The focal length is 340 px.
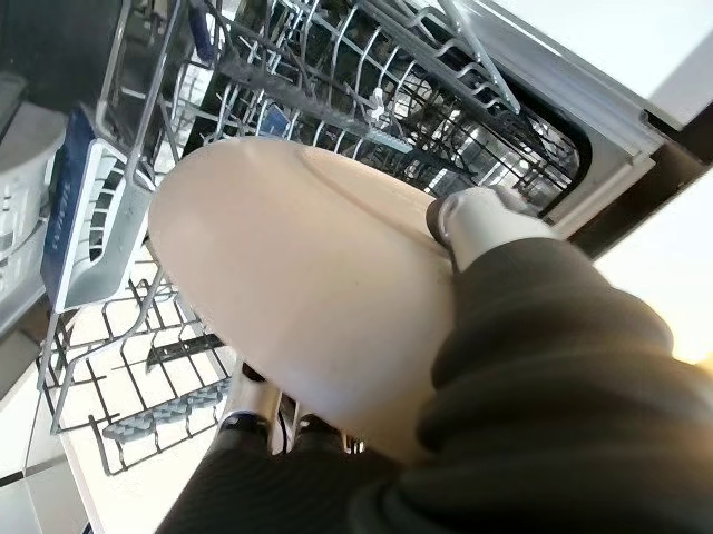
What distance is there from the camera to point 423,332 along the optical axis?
77mm

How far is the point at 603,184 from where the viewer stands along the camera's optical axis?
10.26 inches

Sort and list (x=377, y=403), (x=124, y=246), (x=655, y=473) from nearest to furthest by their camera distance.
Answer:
(x=655, y=473), (x=377, y=403), (x=124, y=246)

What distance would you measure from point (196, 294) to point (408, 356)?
0.189ft

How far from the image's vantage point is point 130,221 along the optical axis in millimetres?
286

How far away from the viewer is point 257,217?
0.092 meters

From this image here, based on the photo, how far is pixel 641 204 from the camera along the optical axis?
9.73 inches

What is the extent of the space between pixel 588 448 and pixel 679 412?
1.2cm

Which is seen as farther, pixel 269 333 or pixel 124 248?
pixel 124 248

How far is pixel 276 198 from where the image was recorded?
0.094 m

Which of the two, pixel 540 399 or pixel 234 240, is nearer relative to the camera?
pixel 540 399

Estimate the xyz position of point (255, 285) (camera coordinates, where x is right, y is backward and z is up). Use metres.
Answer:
(-0.024, -0.087, -0.004)

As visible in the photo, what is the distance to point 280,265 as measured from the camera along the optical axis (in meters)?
0.087

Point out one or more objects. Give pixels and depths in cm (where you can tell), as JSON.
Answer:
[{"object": "rack wires", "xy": [334, 78]}, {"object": "plate", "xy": [302, 289], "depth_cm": 8.4}]

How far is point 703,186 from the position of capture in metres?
0.222

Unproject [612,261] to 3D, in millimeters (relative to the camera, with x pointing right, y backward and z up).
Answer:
(198, -259, 6)

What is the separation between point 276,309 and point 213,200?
0.038 metres

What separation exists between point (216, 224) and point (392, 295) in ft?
0.171
